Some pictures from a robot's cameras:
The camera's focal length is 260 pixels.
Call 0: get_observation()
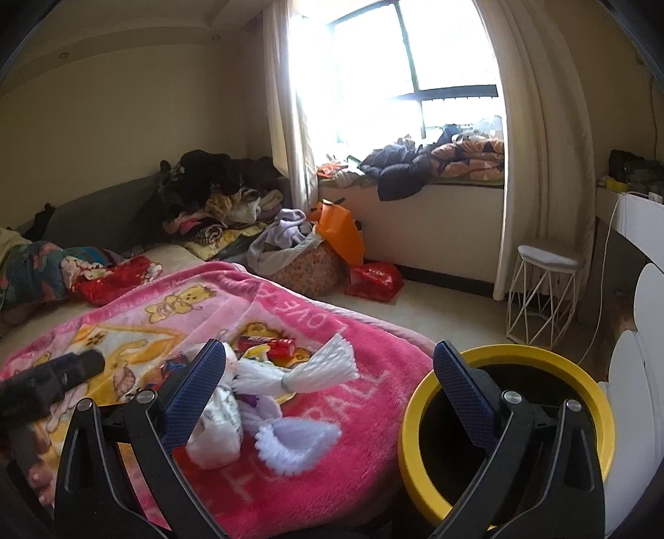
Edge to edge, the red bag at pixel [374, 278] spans 0.36 m.
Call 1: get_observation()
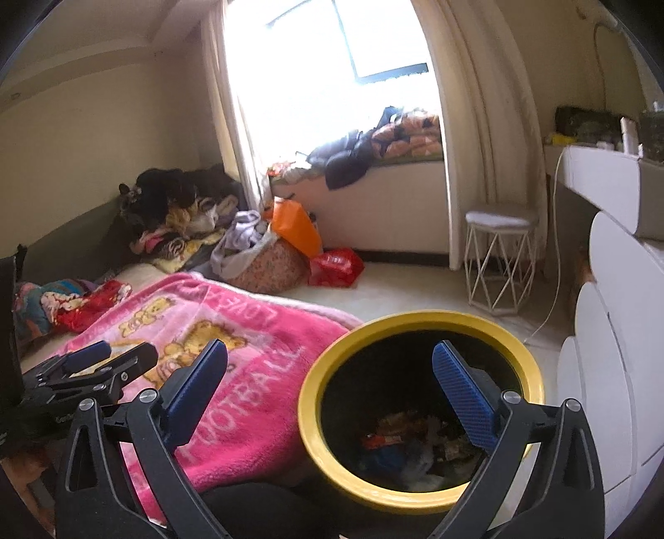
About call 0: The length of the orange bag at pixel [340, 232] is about 0.42 m.
